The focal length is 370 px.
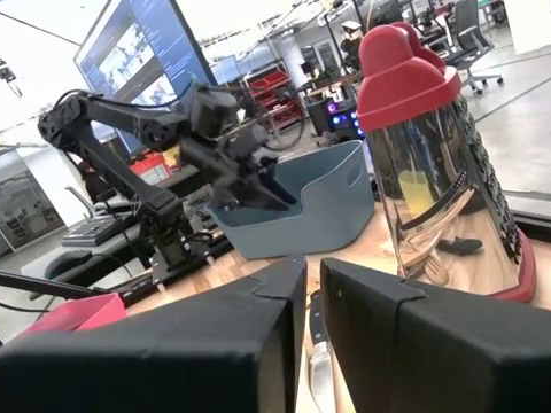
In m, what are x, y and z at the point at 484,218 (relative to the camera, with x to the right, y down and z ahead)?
(0.169, 0.010, 0.294)

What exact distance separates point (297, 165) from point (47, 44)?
497.1 cm

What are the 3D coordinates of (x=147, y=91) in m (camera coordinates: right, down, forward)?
(-0.409, -0.369, 1.192)

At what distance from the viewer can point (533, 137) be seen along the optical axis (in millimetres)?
2837

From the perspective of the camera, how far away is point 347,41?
16.001 feet

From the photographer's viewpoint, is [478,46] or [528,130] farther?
[478,46]

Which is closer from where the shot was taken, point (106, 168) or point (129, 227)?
point (106, 168)

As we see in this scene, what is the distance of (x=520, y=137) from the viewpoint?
2942 mm

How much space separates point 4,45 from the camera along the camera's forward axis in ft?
13.835

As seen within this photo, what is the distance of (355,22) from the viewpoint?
485.2 centimetres

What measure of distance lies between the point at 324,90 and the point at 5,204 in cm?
437.7

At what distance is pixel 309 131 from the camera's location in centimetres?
551.7

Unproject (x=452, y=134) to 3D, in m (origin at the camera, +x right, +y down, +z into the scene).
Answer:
(0.135, -0.055, 0.279)

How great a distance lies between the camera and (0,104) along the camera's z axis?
4.387 meters

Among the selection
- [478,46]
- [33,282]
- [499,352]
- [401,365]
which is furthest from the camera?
[478,46]

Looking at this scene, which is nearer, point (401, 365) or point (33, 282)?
point (401, 365)

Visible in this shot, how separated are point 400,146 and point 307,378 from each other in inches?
8.83

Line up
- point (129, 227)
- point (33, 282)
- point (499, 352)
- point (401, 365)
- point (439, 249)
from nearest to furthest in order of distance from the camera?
point (499, 352), point (401, 365), point (439, 249), point (33, 282), point (129, 227)

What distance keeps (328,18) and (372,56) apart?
519.5 centimetres

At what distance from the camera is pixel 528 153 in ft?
8.611

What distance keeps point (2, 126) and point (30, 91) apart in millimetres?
531

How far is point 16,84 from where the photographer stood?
4.400 m

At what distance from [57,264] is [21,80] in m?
4.581
